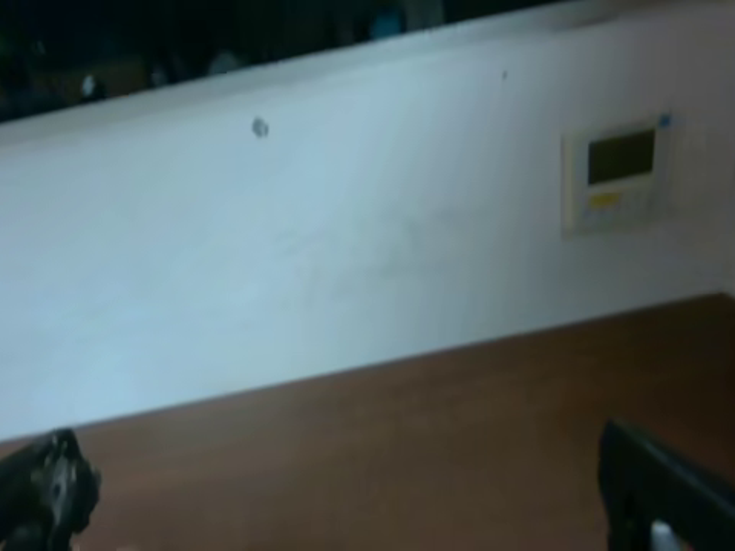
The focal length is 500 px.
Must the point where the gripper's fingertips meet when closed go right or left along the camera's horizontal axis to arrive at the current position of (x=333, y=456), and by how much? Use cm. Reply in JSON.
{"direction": "left", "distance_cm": 2.9}

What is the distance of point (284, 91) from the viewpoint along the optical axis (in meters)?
0.546

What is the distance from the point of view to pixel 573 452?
505 millimetres

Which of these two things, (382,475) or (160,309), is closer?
(382,475)

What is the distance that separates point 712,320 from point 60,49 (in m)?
0.840

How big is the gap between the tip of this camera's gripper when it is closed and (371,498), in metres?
0.430

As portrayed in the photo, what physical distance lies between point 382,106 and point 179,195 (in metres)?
0.255

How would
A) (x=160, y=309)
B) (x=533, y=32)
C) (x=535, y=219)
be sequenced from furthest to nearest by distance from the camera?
(x=535, y=219)
(x=160, y=309)
(x=533, y=32)

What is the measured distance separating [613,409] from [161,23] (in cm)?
63.2

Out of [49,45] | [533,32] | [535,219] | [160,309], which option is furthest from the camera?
[535,219]

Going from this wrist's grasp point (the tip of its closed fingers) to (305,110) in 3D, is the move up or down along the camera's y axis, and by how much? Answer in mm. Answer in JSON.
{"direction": "up", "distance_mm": 221}

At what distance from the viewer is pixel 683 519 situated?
73 mm

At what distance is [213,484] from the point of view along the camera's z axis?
52.3cm

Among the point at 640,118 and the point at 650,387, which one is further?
the point at 640,118

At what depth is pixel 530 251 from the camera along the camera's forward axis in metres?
0.666

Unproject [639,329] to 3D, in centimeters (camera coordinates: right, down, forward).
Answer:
(35.0, 7.0, 67.7)

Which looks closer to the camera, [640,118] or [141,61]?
[141,61]

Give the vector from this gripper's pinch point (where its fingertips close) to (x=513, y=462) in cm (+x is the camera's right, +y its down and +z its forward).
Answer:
(15.1, 14.9, 40.7)

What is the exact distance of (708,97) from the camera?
2.077ft

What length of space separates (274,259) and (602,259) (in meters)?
0.431

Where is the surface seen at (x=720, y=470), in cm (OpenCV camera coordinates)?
(31.0, 17.3, 46.8)

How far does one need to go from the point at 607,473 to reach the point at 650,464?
1.4cm

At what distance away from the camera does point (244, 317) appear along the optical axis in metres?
0.632

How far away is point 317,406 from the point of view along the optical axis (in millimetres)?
620

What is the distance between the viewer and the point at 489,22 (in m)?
0.559

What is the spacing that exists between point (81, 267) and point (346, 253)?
1.065ft

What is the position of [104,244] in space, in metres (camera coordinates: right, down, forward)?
(-0.315, -0.038, 0.567)
